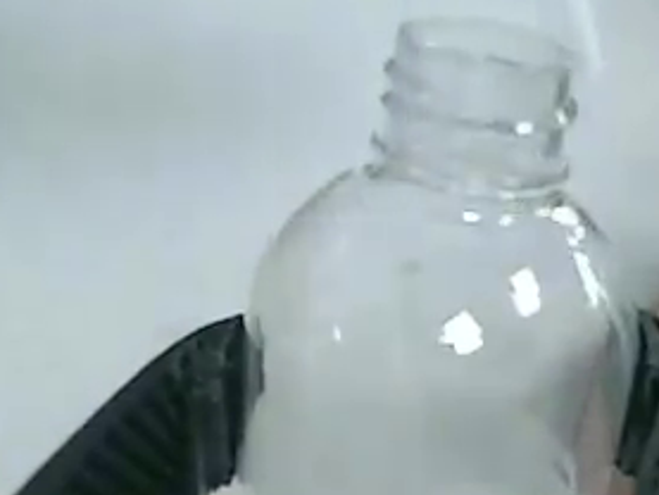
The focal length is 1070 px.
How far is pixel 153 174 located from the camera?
0.405 metres

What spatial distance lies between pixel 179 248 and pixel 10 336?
0.061m

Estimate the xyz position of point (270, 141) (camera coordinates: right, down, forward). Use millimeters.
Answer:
(-23, -41, 422)

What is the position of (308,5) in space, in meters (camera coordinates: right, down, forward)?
(-0.010, -0.116, 0.512)

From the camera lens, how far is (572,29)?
496 millimetres

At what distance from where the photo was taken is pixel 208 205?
38.9 cm

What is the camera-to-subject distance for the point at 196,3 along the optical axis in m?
0.513

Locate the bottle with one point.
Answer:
(438,398)

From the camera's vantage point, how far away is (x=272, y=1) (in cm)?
51.7

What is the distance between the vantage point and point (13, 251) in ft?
1.218

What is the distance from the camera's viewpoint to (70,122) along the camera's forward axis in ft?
1.416

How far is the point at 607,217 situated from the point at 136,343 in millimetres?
168

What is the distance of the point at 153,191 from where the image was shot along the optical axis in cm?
39.6

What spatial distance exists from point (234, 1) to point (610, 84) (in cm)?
18.4

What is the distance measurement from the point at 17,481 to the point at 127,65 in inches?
8.72
